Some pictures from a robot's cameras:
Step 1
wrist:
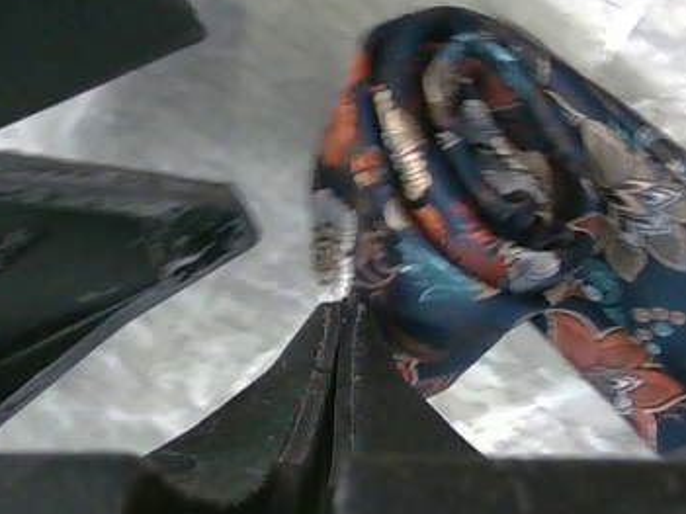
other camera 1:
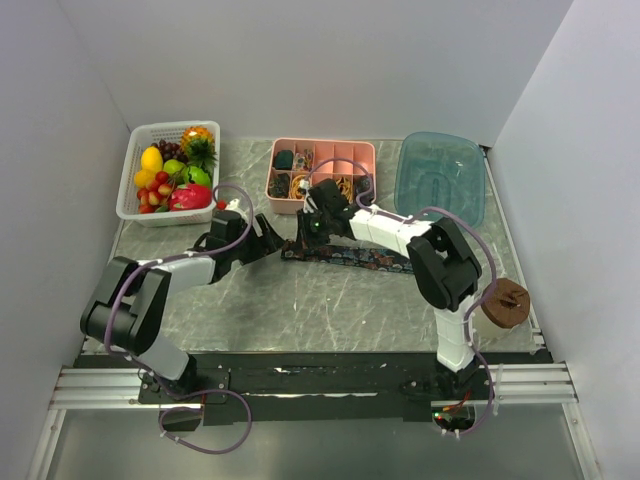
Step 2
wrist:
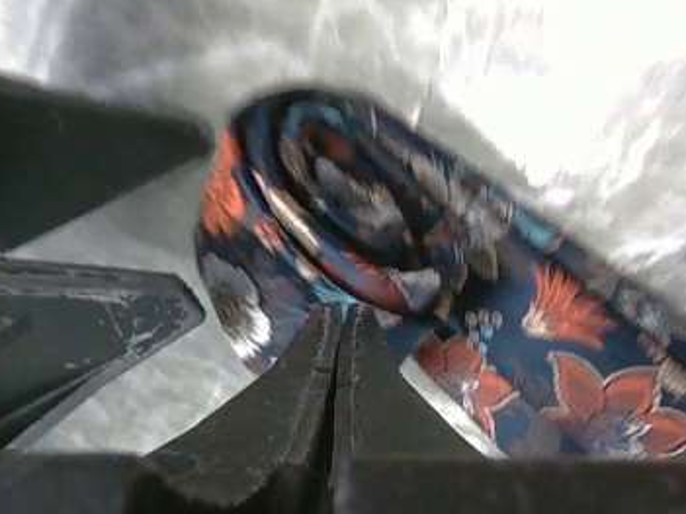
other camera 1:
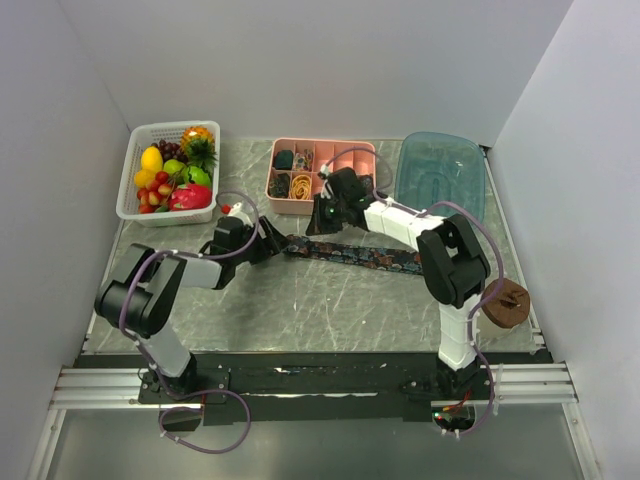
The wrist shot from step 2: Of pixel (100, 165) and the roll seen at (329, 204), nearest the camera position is the roll seen at (329, 204).
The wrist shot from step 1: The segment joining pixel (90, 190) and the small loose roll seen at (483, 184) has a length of 6.6 centimetres.
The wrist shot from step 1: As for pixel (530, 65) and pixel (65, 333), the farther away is pixel (530, 65).
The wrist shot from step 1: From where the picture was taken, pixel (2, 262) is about 12.3 centimetres away.
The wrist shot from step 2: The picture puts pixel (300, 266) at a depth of 17.3 centimetres.
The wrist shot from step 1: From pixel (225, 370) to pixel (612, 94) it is 15.5 centimetres.
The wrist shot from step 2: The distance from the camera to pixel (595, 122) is 16.8 centimetres.
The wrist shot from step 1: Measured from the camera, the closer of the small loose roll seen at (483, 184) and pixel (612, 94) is the small loose roll seen at (483, 184).
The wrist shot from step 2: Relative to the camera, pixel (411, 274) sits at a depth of 17.6 centimetres.
